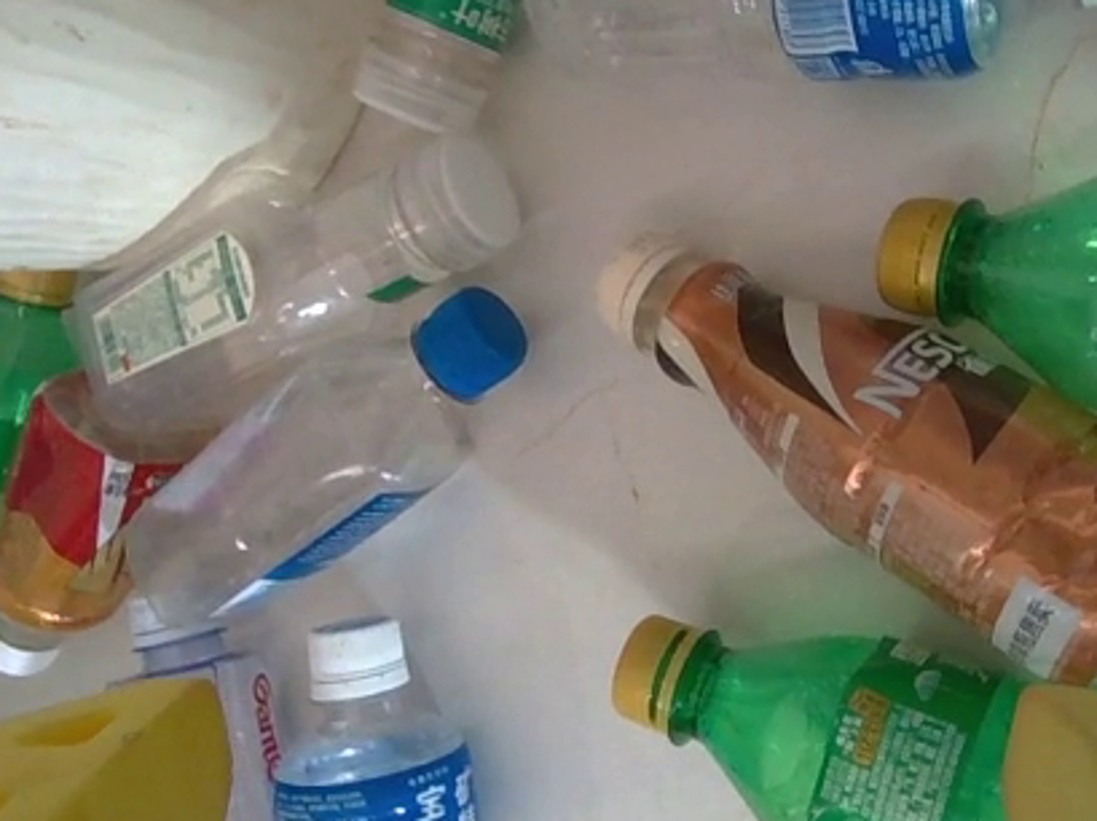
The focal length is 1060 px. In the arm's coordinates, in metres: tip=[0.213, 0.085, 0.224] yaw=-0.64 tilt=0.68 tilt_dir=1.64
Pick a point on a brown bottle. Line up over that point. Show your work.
Brown bottle: pixel (958, 468)
Spot straight below the gripper: (941, 530)
Error right in the picture ~ 0.003 m
Error up in the picture ~ 0.014 m
Picture right, in the arm's axes = (cos(yaw), sin(yaw)) = (cos(-0.64), sin(-0.64)) = (0.802, -0.597)
Picture up, in the arm's axes = (-sin(yaw), cos(yaw)) = (0.597, 0.802)
Move = error right * picture right + error up * picture up = 0.003 * (0.802, -0.597) + 0.014 * (0.597, 0.802) = (0.011, 0.009) m
New position = tip + move = (0.213, 0.085) + (0.011, 0.009) = (0.224, 0.094) m
Length of the move = sqrt(0.011**2 + 0.009**2) = 0.014 m
Lined up before the move (within 0.02 m)? 0.014 < 0.02, so yes
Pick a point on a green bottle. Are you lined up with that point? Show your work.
Green bottle: pixel (891, 763)
Spot straight below the gripper: (941, 530)
Error right in the picture ~ -0.011 m
Error up in the picture ~ -0.053 m
Picture right, in the arm's axes = (cos(yaw), sin(yaw)) = (cos(-0.64), sin(-0.64)) = (0.802, -0.597)
Picture up, in the arm's axes = (-sin(yaw), cos(yaw)) = (0.597, 0.802)
Move = error right * picture right + error up * picture up = -0.011 * (0.802, -0.597) + (-0.053) * (0.597, 0.802) = (-0.040, -0.036) m
New position = tip + move = (0.213, 0.085) + (-0.040, -0.036) = (0.173, 0.049) m
Length of the move = sqrt((-0.040)**2 + (-0.036)**2) = 0.054 m
Lined up (within 0.02 m)? 0.054 >= 0.02, so no
